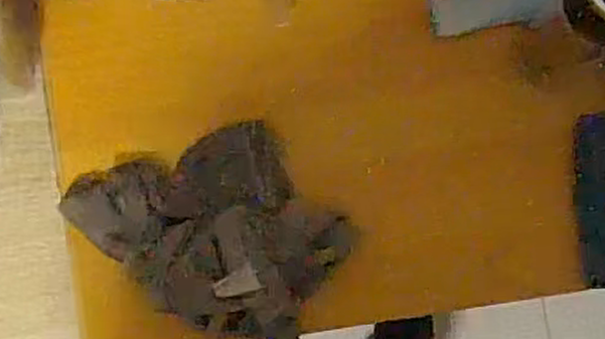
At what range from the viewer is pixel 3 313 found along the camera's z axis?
0.752 metres

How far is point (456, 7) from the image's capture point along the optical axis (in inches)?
28.37

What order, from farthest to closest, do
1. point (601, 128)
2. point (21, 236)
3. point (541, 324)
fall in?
point (541, 324) > point (21, 236) > point (601, 128)

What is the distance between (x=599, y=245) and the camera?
2.306 ft

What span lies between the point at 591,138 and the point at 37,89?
53.1cm

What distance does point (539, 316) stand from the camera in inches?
57.18

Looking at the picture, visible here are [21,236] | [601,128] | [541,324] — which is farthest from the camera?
[541,324]

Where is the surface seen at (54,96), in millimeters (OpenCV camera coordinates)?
(-233, -69, 719)

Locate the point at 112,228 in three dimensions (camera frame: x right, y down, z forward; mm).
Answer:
(-175, 55, 699)

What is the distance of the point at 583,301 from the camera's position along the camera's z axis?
4.700ft

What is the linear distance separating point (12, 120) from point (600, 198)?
56.6 cm

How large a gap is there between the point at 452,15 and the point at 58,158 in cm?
40.2

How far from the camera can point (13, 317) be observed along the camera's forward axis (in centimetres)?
75.5

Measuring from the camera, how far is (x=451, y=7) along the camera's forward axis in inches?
28.40

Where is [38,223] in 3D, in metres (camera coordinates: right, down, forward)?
(-0.263, 0.054, 0.762)

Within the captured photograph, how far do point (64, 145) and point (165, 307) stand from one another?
7.28 inches

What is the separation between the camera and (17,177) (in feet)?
2.473

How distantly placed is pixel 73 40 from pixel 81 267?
0.694 feet

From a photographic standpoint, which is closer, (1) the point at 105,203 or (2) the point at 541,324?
(1) the point at 105,203

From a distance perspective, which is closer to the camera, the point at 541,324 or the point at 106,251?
the point at 106,251

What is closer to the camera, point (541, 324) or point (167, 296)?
point (167, 296)

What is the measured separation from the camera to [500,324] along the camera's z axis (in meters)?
1.486

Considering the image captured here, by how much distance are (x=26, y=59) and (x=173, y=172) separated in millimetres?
191
